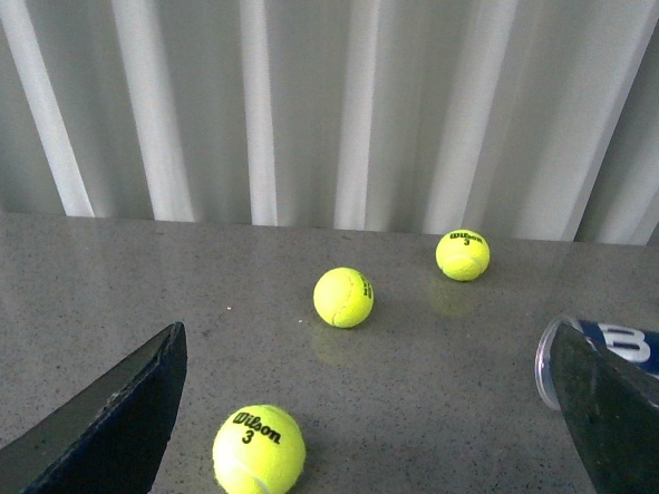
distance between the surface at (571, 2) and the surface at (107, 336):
67.0 centimeters
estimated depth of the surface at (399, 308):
54.4 centimeters
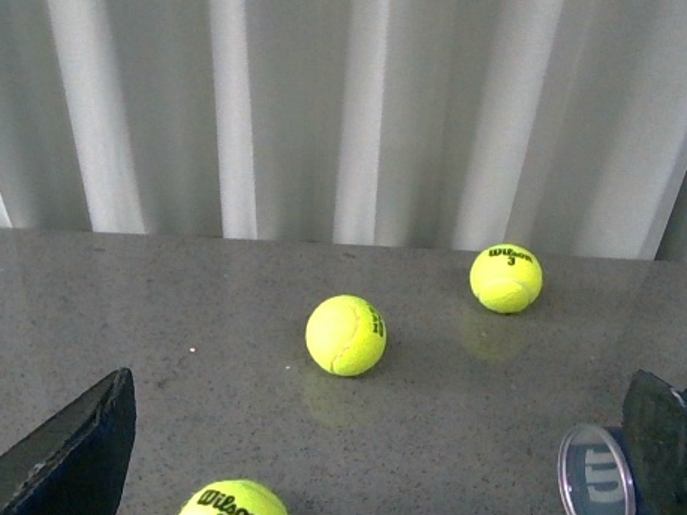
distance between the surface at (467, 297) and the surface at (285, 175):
24.1 centimeters
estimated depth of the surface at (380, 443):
44.2 centimeters
